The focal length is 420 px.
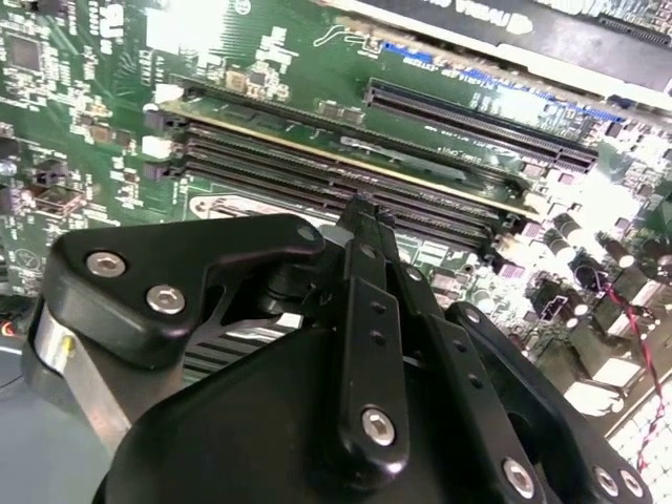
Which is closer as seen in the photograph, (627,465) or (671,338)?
(627,465)

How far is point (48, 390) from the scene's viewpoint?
7.9cm

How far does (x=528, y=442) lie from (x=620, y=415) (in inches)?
5.29

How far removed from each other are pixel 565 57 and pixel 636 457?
0.179 m

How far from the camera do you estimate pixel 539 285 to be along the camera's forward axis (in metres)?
0.195

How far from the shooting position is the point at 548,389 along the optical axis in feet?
0.323

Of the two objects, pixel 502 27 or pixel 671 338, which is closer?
pixel 502 27

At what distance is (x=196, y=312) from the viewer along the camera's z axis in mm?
72

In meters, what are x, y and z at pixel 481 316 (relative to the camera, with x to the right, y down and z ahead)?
(0.042, 0.019, 0.119)

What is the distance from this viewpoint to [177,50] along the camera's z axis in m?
0.155

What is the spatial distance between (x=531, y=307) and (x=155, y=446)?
7.55 inches

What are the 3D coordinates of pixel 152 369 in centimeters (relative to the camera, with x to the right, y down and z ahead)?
(-3.1, 2.0, 7.1)

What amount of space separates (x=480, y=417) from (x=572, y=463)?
0.97 inches

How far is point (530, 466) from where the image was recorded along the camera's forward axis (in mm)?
67

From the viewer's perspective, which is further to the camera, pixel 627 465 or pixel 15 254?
pixel 15 254

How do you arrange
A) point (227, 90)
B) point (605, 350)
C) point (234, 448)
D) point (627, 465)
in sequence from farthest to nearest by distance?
point (605, 350)
point (227, 90)
point (627, 465)
point (234, 448)

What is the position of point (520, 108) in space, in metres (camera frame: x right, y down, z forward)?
(0.070, -0.053, 0.156)

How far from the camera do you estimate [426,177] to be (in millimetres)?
142

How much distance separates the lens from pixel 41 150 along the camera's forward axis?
0.588ft

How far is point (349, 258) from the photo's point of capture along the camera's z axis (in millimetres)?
110

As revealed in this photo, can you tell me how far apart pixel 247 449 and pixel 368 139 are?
0.421 ft

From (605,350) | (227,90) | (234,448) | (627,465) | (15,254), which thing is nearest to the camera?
(234,448)

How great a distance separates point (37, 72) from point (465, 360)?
18.8 cm
